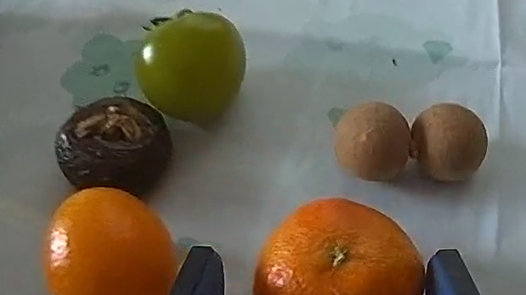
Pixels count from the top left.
Question: Guess how far the dark fruit at (114, 141) is from the lens.
Answer: 14.6 cm.

Question: How wide must the gripper open to fit around the green fruit at (189, 64)?
Answer: 3.4 cm.

Question: distance camera the green fruit at (189, 64)
Answer: 15.5 cm.

